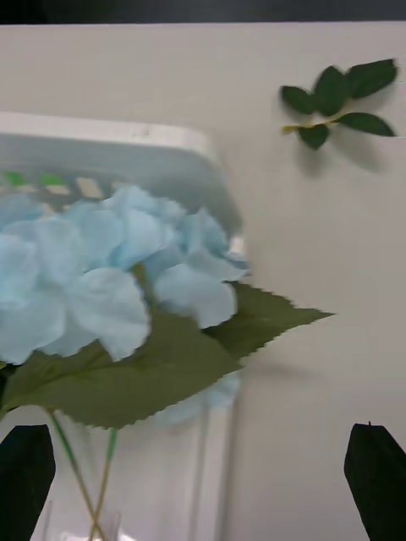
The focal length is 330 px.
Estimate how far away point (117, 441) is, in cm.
25.2
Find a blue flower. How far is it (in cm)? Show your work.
Position in the image: (63, 305)
Endpoints: (70, 222), (74, 352)
Span in pixels = sqrt((74 - 70)^2 + (352 - 222)^2) = 130 px
Actual span ≈ 5.7 cm
Depth = focal length * actual span / span in pixels = 330 * 5.7 / 130 = 14.5 cm
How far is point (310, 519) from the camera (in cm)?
24.1
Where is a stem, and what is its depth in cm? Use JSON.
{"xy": [106, 467], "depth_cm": 24.1}
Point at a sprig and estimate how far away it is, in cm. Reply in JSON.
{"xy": [333, 95], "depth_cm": 32.0}
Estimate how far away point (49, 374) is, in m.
0.162
